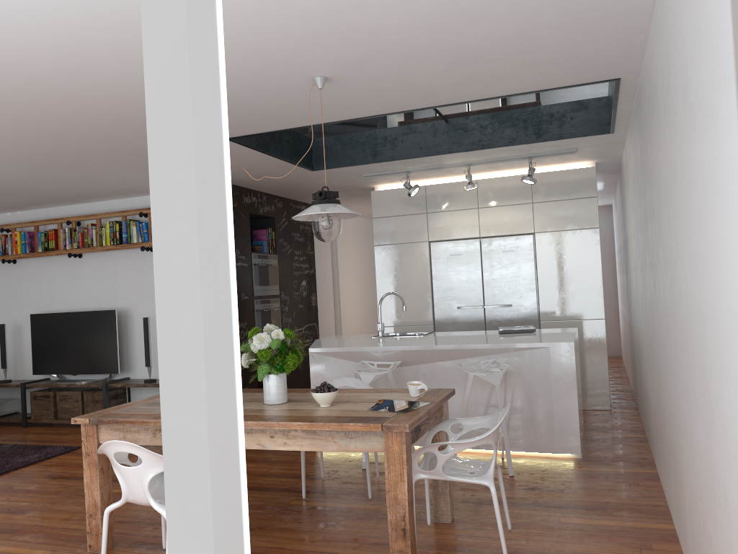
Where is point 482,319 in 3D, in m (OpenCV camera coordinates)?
(1.21, 0.46, 6.81)

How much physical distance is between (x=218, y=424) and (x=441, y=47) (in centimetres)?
259

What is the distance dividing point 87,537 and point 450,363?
2.77 metres

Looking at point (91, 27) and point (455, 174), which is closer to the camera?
point (91, 27)

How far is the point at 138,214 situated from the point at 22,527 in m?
3.79

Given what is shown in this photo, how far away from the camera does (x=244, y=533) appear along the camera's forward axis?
1.08 metres

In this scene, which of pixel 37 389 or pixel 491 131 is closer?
pixel 491 131

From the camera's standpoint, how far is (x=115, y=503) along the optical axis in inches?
120

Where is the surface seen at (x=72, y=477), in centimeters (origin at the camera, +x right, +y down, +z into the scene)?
(-231, 157, 499)

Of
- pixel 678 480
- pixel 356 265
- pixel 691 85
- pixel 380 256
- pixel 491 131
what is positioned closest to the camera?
pixel 691 85

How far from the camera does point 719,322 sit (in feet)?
5.75

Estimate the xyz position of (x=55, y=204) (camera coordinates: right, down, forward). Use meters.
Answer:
(-3.58, -0.83, 7.31)

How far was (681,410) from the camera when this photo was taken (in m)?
2.76

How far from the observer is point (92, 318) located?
7.08 metres

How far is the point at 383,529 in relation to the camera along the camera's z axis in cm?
355

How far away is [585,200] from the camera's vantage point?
6.45 meters

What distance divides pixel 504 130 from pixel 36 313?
5.80 meters

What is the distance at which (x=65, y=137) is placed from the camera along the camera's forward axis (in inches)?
175

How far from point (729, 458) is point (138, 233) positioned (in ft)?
20.8

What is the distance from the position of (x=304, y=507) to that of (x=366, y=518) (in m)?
0.46

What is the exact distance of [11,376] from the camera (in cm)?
774

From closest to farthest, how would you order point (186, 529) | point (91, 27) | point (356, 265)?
point (186, 529), point (91, 27), point (356, 265)
